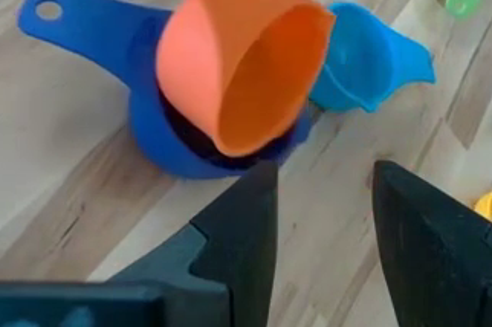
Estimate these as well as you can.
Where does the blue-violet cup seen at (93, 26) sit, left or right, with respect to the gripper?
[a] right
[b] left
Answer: [b] left
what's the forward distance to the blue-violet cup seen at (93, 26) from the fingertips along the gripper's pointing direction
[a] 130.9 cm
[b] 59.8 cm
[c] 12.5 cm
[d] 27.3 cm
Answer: [c] 12.5 cm
